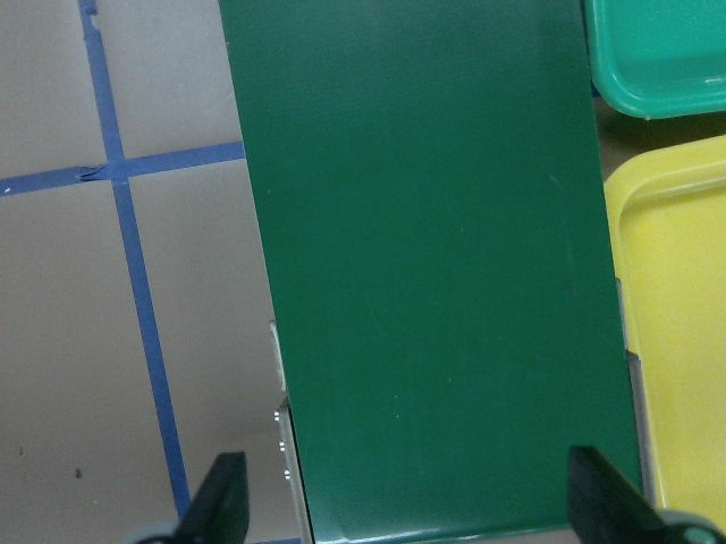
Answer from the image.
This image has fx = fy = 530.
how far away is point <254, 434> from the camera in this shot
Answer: 31.2 centimetres
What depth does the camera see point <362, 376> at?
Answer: 23.5 centimetres
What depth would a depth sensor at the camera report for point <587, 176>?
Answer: 22.2 centimetres
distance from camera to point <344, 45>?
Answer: 22.3 centimetres
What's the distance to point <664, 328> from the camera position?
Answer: 29.3 centimetres
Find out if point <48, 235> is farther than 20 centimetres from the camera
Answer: yep
